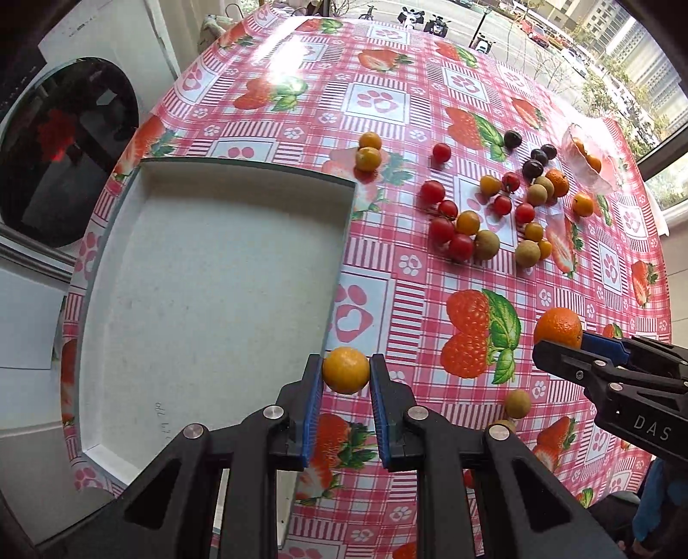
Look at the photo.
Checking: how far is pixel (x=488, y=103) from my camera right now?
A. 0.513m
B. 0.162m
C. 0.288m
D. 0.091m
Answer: C.
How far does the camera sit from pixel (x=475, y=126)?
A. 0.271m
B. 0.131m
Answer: A.
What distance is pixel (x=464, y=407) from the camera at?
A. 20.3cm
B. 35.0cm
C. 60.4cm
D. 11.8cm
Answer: A.
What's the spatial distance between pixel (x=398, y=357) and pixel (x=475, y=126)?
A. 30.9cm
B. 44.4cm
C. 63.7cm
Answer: A.
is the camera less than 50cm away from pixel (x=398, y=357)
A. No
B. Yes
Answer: B.
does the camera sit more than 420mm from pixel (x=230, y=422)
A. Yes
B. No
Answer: B.
